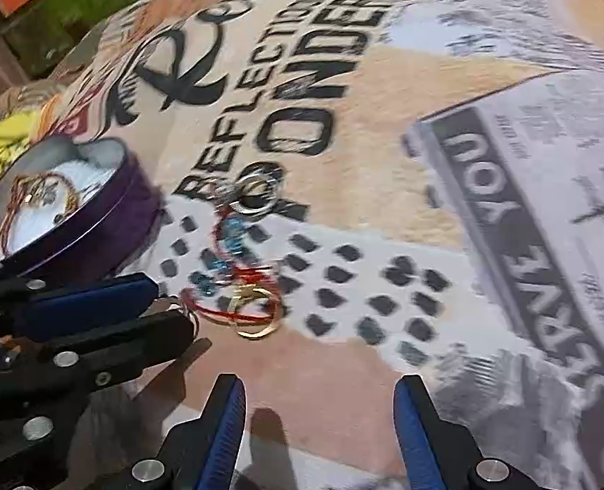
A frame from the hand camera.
Q: Is point (311, 279) less than 0.3 metres from the camera?
A: Yes.
Q: Is point (493, 39) less than 0.1 metres from the camera?
A: No.
Q: Is point (321, 168) less than 0.4 metres from the camera?
A: Yes.
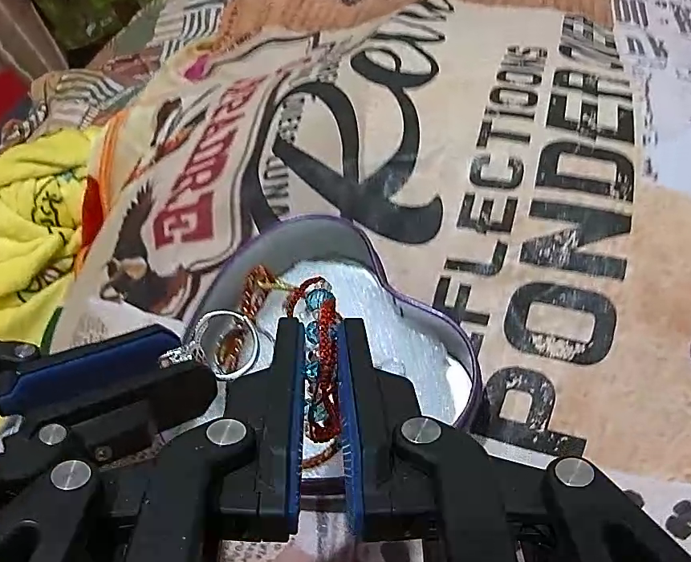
Q: Is point (320, 386) less than 0.2 metres from the camera?
A: Yes.
Q: Is point (489, 209) less than 0.4 metres from the camera?
A: Yes.
Q: Is point (457, 46) less than 0.6 metres from the camera?
A: Yes.
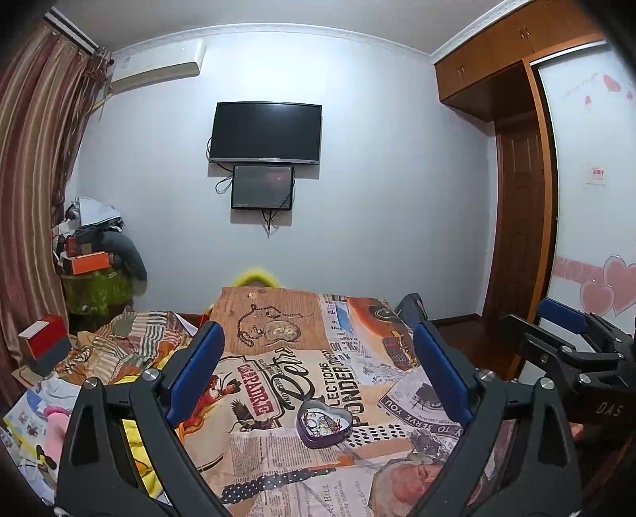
Q: Is point (176, 309) less than 2.3 metres from the camera?
A: Yes.
Q: Is point (397, 77) less than 1 metre from the camera?
A: No.
Q: Is point (518, 264) less than 0.9 metres from the camera?
A: No.
